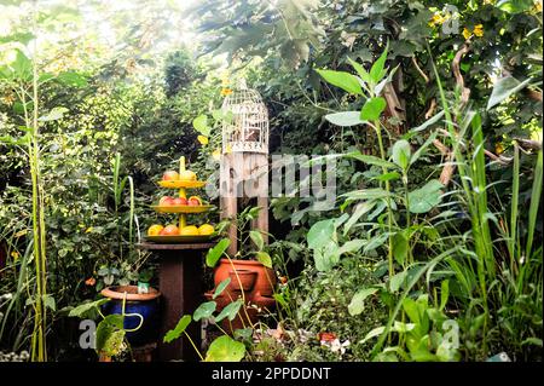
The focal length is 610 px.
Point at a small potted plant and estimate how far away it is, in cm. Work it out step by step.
Pixel: (244, 272)
Edges: (241, 213), (247, 324)
Size in pixels = √((247 − 241)² + (324 − 213)²) = 111 px
True size ≈ 51.2 cm
Distance = focal length × true size ÷ size in pixels = 610 × 51.2 ÷ 111 = 281.4 cm
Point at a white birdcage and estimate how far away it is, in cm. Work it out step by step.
Pixel: (244, 122)
Edges: (242, 82), (247, 151)
Size in pixels = √((247 − 242)² + (151 − 82)²) = 69 px
True size ≈ 36.5 cm
Distance = focal length × true size ÷ size in pixels = 610 × 36.5 ÷ 69 = 322.7 cm
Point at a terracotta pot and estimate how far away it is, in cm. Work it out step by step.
Pixel: (250, 289)
Edges: (243, 260), (247, 326)
Size in pixels = √((247 − 243)² + (326 − 260)²) = 66 px
True size ≈ 30.0 cm
Distance = focal length × true size ÷ size in pixels = 610 × 30.0 ÷ 66 = 277.3 cm
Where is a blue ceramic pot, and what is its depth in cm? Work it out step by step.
Pixel: (134, 312)
Edges: (115, 287), (156, 339)
Size in pixels = √((156 − 115)² + (339 − 287)²) = 66 px
True size ≈ 28.9 cm
Distance = focal length × true size ÷ size in pixels = 610 × 28.9 ÷ 66 = 267.1 cm
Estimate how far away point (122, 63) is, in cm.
274.7
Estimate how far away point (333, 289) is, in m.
2.352
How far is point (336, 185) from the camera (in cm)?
294.6
